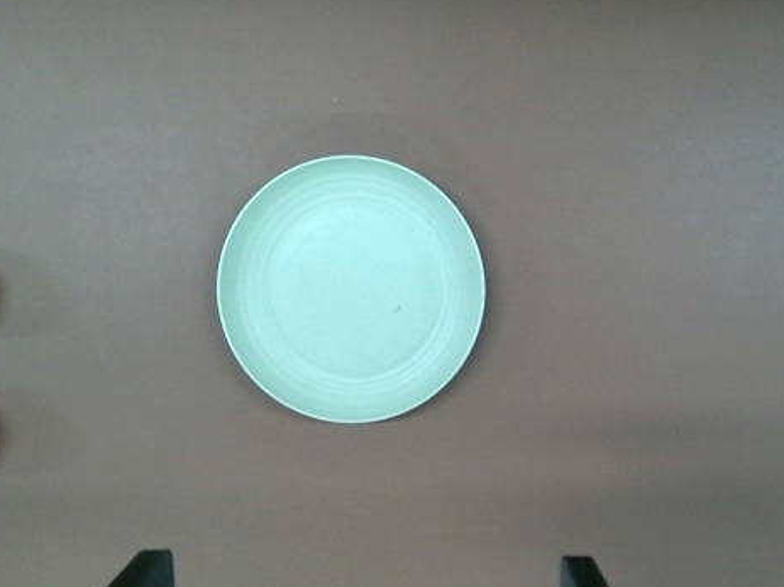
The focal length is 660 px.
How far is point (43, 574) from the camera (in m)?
0.585
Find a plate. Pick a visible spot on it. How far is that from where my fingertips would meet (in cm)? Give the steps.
Where the fingertips would meet: at (372, 567), depth ≈ 16.4 cm
Plate: at (353, 283), depth ≈ 56.6 cm
Ahead = object depth - fingertip depth = 56.6 - 16.4 = 40.2 cm
Right of the fingertips ≈ -4.3 cm
Down from the fingertips ≈ -9.9 cm
Distance = sqrt(ahead^2 + right^2 + down^2) = sqrt(40.2^2 + (-4.3)^2 + (-9.9)^2) = 41.6 cm
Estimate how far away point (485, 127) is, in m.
0.562
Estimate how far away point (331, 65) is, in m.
0.561
